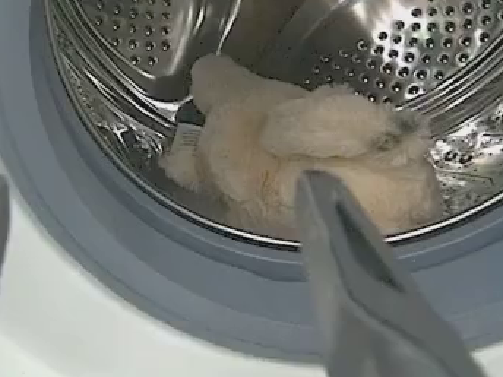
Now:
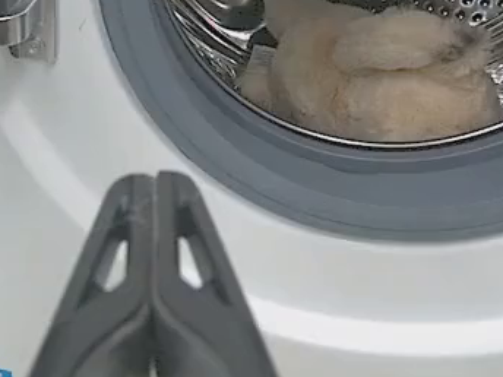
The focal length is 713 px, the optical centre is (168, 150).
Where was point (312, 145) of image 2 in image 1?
[237, 247]
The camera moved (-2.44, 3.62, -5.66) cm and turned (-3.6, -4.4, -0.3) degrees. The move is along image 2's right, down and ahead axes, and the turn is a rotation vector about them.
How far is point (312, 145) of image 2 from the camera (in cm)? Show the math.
In image 1: (237, 247)
Lens distortion: small
With the camera's turn undone = (237, 247) rotated by (3.6, 4.4, 0.3) degrees = (292, 203)
Parallax in y = 203 - 145 = 58 px
Pixels from centre = 203 - 150 = 53 px
Depth = (focal length · move down - pixels from centre · move ahead) / parallax = (713 · 3.62 - 53 · (-5.66)) / 58 = (2581.06 - (-299.98)) / 58 = 2881.04 / 58 = 49.7 cm
